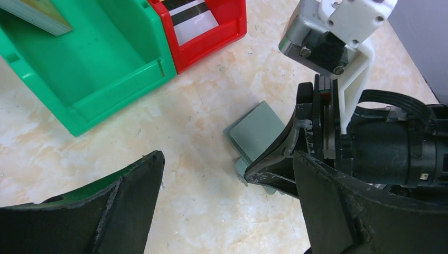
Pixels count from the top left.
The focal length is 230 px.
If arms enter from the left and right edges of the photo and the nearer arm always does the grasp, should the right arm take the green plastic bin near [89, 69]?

No

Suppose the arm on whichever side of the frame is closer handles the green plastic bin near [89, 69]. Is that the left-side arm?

Yes

